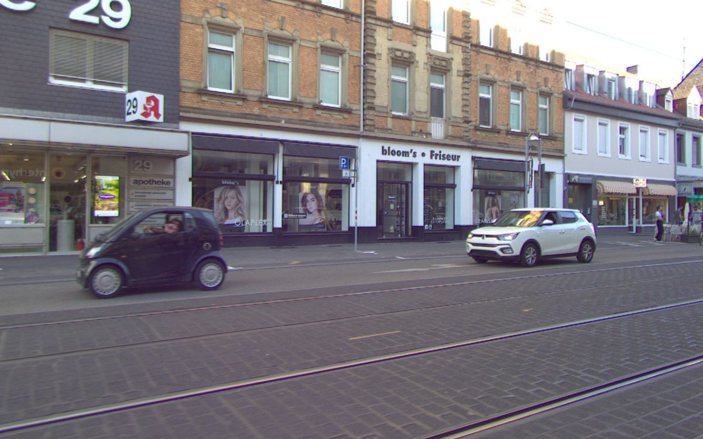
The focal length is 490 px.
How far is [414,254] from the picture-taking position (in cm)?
1570

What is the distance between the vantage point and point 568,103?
2749cm

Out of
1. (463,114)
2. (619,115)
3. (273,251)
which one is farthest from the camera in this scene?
(619,115)

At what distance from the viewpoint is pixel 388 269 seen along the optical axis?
11.7 metres

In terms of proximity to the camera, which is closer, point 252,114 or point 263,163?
point 252,114

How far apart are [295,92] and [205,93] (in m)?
3.59

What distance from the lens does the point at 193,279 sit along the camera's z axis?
31.2 feet

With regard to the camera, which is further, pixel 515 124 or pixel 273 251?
pixel 515 124

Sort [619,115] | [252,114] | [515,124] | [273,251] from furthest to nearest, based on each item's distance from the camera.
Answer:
1. [619,115]
2. [515,124]
3. [252,114]
4. [273,251]

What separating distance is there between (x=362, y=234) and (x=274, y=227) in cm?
385

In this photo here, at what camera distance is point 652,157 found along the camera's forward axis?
110 ft

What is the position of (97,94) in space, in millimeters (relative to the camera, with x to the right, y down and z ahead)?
(-7729, -3632, 14023)

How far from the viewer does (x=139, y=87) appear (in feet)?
48.4

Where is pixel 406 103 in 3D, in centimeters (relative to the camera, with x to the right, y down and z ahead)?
(235, -486, 2122)

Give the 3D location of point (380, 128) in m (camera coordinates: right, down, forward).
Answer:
(1.18, -3.64, 20.19)

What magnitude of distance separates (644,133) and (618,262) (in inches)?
963

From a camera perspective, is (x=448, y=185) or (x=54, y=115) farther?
(x=448, y=185)

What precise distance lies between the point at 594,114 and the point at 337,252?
70.6ft

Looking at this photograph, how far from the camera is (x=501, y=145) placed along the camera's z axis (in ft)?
80.8

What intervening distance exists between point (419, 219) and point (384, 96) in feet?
17.5

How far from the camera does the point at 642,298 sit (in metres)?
7.95

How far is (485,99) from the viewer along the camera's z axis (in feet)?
80.9

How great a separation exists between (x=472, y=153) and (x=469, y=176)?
1057 millimetres
